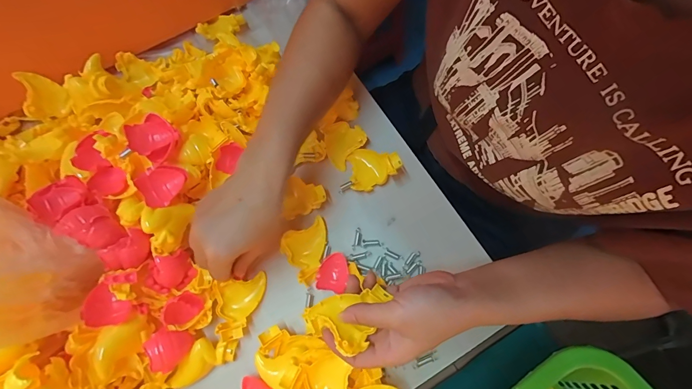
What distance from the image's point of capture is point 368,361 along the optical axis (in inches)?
12.04

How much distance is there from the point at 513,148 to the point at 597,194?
0.076 meters

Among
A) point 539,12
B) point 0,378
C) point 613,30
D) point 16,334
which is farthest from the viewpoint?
point 0,378

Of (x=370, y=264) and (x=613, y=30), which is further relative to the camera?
(x=370, y=264)

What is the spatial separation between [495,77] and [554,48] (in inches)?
1.94

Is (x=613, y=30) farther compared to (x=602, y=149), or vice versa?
(x=602, y=149)

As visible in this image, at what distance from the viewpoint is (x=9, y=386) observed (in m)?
0.273

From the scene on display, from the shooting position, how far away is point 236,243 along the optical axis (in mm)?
305

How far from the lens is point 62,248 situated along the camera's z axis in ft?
1.067

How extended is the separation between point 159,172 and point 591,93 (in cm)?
38.7

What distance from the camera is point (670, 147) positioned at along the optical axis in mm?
208

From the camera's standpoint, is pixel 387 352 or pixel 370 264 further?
pixel 370 264

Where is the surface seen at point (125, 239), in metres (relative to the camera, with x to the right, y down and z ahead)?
(-0.222, 0.046, 0.343)

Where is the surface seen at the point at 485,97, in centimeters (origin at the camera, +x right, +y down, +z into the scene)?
(12.5, -8.7, 30.5)

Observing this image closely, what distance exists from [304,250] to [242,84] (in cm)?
22.8

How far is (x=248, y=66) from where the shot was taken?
41.7 centimetres

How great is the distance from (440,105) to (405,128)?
0.130 metres

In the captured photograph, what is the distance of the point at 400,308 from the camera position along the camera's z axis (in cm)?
27.8

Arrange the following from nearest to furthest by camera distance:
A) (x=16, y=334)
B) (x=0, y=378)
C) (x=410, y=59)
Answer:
(x=16, y=334) < (x=0, y=378) < (x=410, y=59)

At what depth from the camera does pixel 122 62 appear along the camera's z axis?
1.520ft

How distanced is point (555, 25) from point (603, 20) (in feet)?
0.094

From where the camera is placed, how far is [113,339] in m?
0.336

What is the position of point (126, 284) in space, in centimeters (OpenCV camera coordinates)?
(-21.3, 8.7, 33.0)
